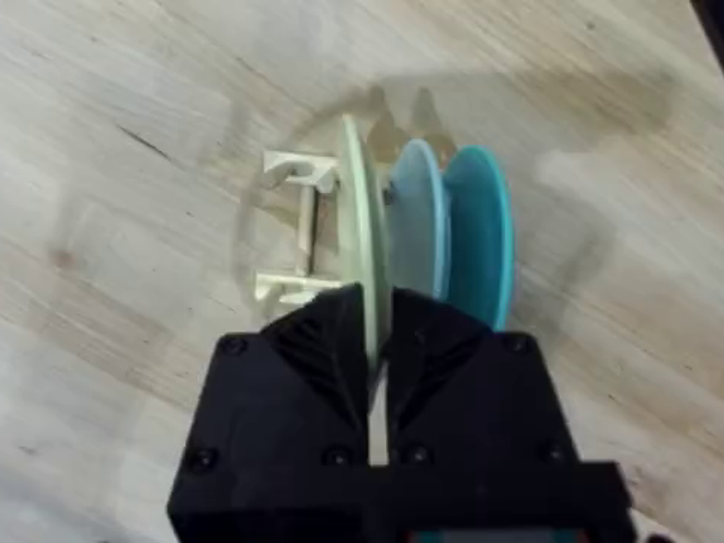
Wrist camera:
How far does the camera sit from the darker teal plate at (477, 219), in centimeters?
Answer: about 22.6 centimeters
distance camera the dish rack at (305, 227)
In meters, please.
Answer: about 0.306 meters
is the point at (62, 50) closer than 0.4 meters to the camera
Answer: yes
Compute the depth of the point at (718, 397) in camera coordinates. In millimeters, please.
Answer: about 337 millimeters
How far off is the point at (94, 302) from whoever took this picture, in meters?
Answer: about 0.329 meters
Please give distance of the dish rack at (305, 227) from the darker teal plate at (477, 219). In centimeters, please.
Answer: about 11.2 centimeters
